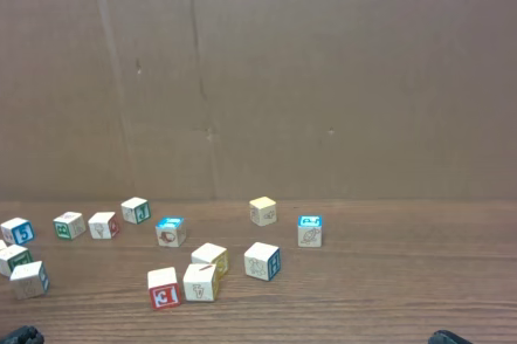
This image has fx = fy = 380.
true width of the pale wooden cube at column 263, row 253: 4.1 cm
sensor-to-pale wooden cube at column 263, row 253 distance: 43.3 cm
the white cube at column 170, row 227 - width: 3.9 cm
